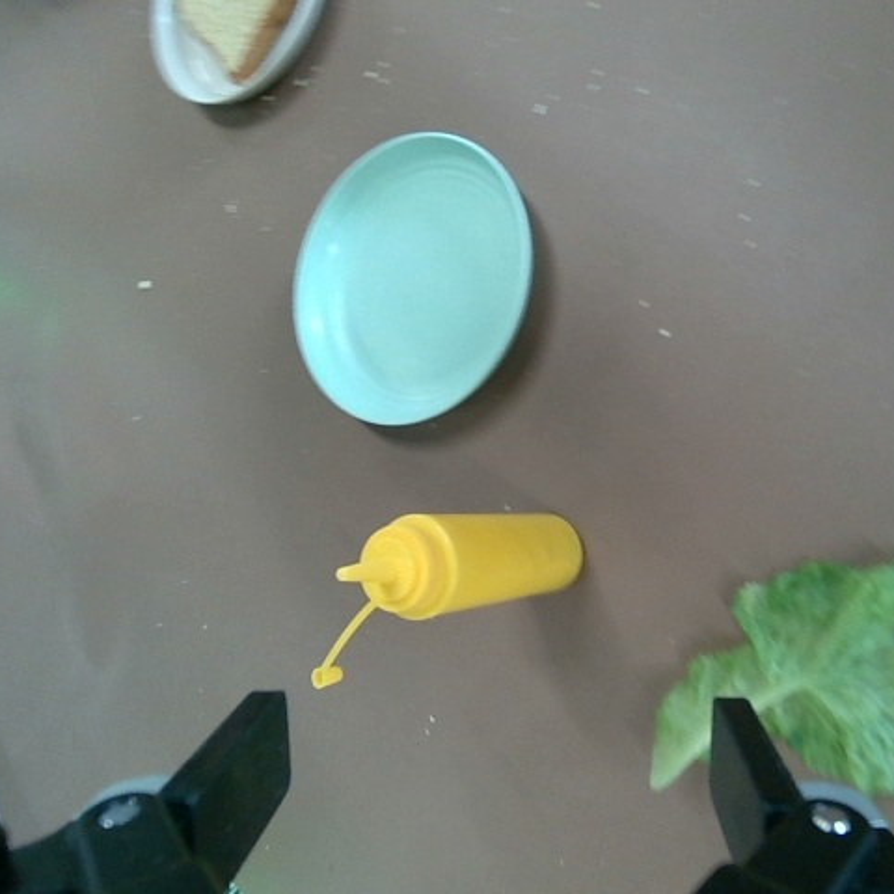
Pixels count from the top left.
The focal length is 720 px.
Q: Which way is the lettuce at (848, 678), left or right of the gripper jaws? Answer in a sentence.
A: Horizontally, the lettuce at (848, 678) is offset from the gripper to the right.
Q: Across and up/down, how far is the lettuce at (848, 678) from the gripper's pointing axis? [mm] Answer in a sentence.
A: The alignment correction needed for the lettuce at (848, 678) in the gripper's own frame is 153 millimetres right and 70 millimetres down.
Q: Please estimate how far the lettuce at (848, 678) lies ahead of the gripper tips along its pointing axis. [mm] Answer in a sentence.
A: The axial distance from the jaws to the lettuce at (848, 678) is 171 millimetres.
